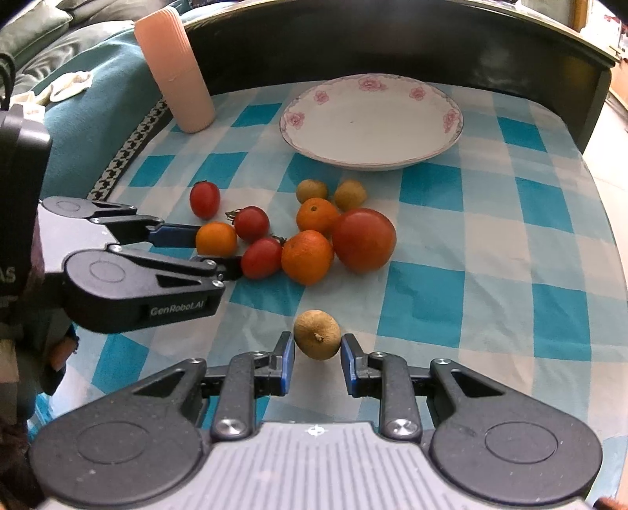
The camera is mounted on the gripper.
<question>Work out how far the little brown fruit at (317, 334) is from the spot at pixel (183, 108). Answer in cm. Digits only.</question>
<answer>34.8</answer>
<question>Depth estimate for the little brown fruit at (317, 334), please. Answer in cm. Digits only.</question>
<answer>14.0</answer>
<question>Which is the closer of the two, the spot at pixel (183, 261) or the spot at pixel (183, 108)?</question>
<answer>spot at pixel (183, 261)</answer>
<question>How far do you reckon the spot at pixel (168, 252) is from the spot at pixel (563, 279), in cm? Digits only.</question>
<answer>34.2</answer>
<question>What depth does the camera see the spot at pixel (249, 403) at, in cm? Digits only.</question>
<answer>6.7</answer>
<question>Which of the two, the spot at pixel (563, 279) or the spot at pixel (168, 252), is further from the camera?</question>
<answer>spot at pixel (168, 252)</answer>
